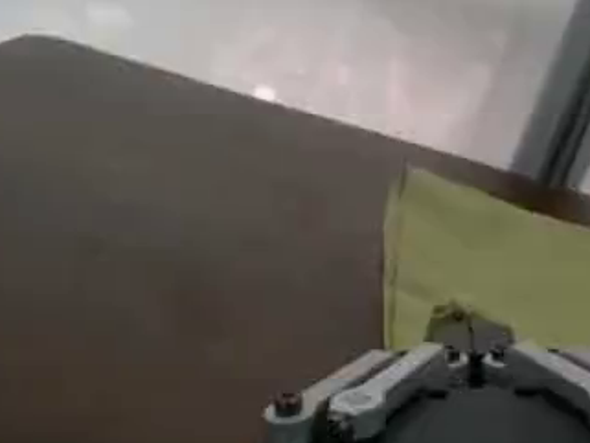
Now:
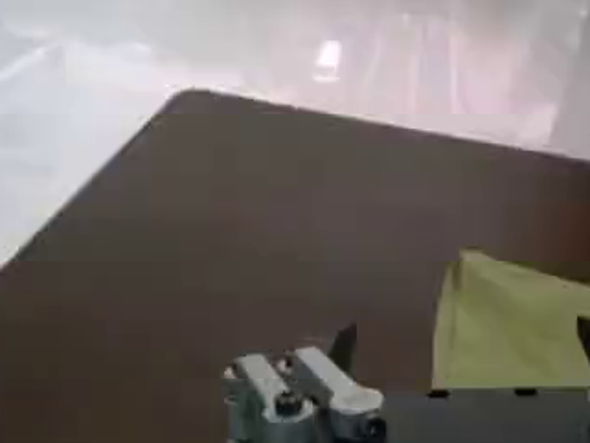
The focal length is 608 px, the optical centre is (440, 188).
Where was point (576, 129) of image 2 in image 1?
[487, 140]
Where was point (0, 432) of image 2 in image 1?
out of view
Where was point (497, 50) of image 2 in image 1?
[406, 51]
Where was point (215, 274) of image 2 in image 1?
[11, 209]
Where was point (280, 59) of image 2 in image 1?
[169, 34]
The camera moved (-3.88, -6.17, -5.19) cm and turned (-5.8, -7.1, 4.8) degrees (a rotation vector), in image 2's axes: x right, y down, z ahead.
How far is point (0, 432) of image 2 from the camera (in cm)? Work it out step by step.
Same point in image 1: out of view, so can't triangulate
Depth by eye ≈ 28.3 cm
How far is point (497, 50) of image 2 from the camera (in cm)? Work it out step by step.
Same point in image 1: (406, 51)
Lens distortion: small
Without the rotation = (406, 51) rotated by (5.8, 7.1, -4.8) degrees = (467, -15)
Shift in y = -15 - 50 = -65 px
Pixels from centre = -15 - 188 = -203 px
Depth = (focal length · move down - pixels from centre · move ahead) / shift = (608 · (-6.17) - (-203) · (-5.19)) / (-65) = (-3751.36 - 1053.57) / (-65) = -4804.93 / (-65) = 73.9 cm
